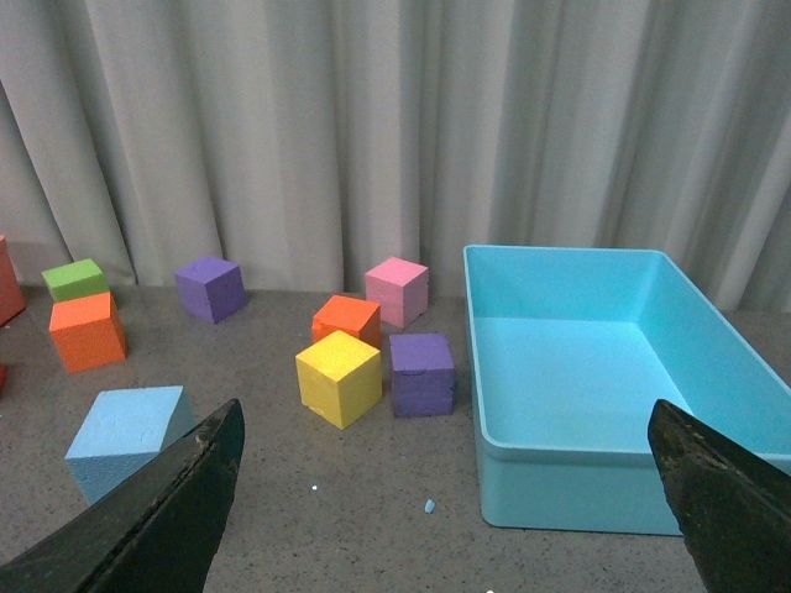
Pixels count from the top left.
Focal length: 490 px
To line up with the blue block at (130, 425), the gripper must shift left.
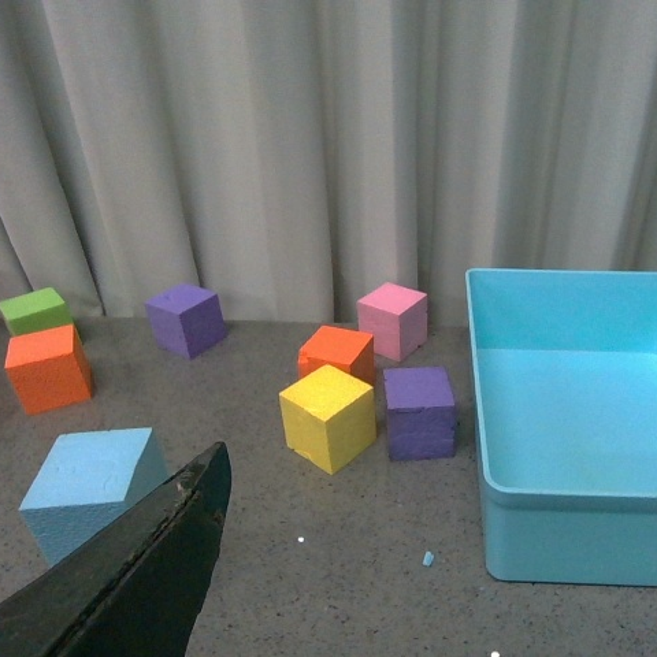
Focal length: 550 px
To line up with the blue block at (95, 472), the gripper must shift left.
